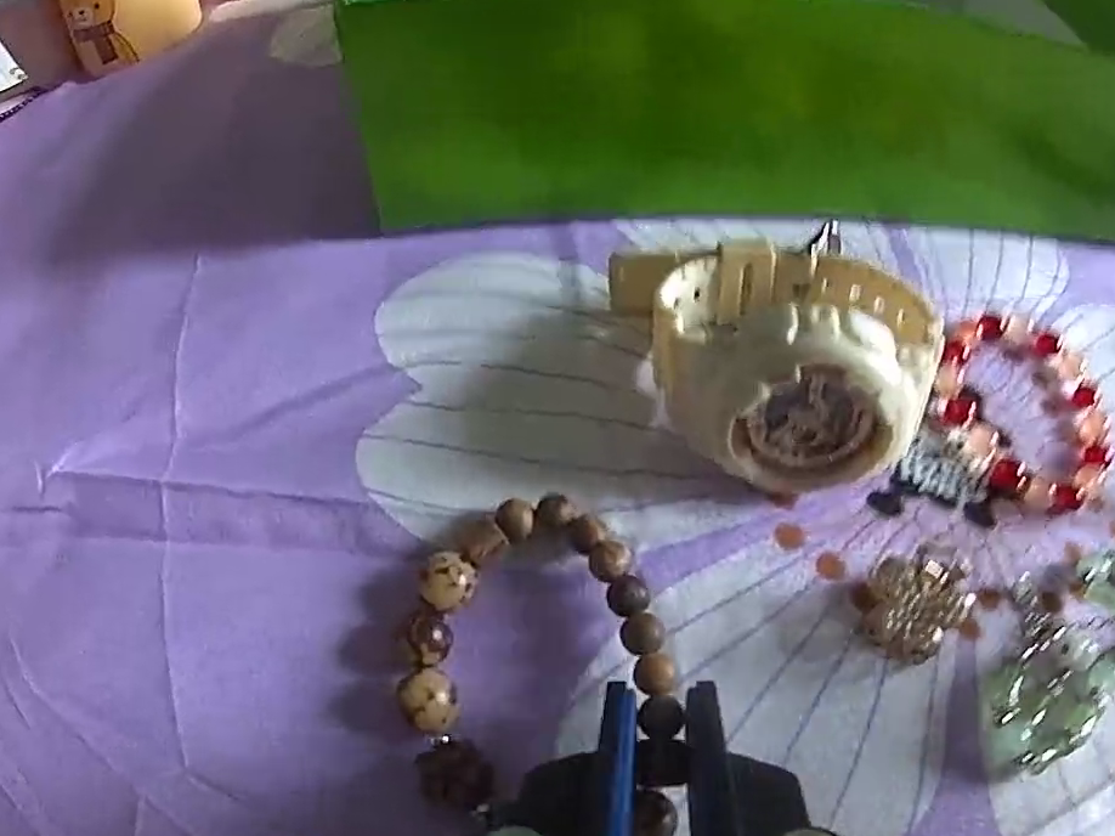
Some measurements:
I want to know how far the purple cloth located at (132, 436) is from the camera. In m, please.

About 0.152 m.

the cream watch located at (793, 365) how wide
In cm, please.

About 5.9 cm.

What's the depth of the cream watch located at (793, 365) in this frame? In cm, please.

About 13.2 cm.

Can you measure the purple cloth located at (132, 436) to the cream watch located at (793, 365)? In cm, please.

About 15.7 cm.

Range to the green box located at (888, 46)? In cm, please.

About 15.2 cm.

